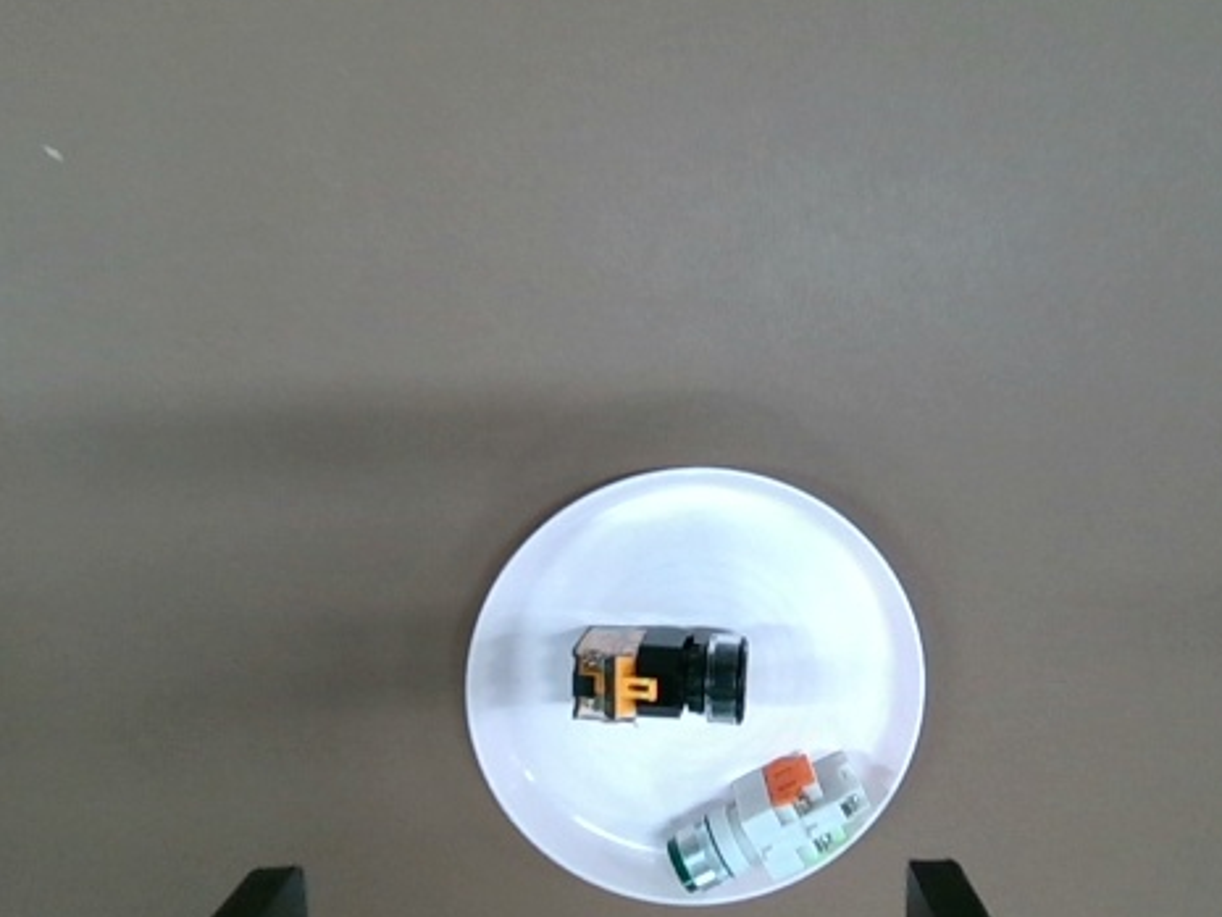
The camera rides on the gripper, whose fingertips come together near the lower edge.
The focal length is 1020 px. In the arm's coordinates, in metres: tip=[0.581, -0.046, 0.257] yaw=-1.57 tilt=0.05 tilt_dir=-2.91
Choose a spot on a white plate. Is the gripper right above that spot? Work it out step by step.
White plate: at (616, 555)
Where the gripper would land: (633, 558)
Offset right in the picture ~ -0.007 m
Offset up in the picture ~ 0.001 m
Picture right, in the arm's axes = (cos(yaw), sin(yaw)) = (cos(-1.57), sin(-1.57)) = (0.001, -1.000)
Picture up, in the arm's axes = (-sin(yaw), cos(yaw)) = (1.000, 0.001)
Move = offset right * picture right + offset up * picture up = -0.007 * (0.001, -1.000) + 0.001 * (1.000, 0.001) = (0.001, 0.007) m
New position = tip + move = (0.581, -0.046) + (0.001, 0.007) = (0.582, -0.039) m
Distance to move = sqrt(0.001**2 + 0.007**2) = 0.007 m
Lined up (within 0.02 m)? 0.007 < 0.02, so yes
